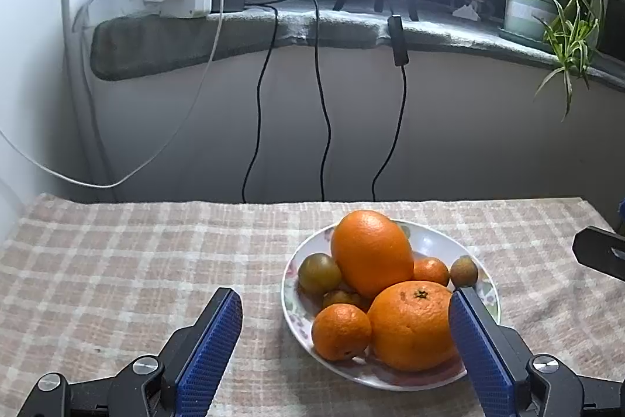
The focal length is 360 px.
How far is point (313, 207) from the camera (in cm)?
41.7
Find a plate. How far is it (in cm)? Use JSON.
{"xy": [367, 371], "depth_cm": 22.4}
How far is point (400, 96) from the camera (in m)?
0.50
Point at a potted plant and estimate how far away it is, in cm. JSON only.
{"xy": [568, 1], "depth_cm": 43.0}
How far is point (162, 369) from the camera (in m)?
0.07
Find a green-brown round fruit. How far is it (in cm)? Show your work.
Location: (318, 275)
Endpoints: (299, 283), (337, 265)
Apparent size = √((337 - 299)² + (283 - 265)²) = 42 px
Physical size ≈ 3.3 cm
Distance = focal length × physical size / apparent size = 360 × 3.3 / 42 = 28.3 cm
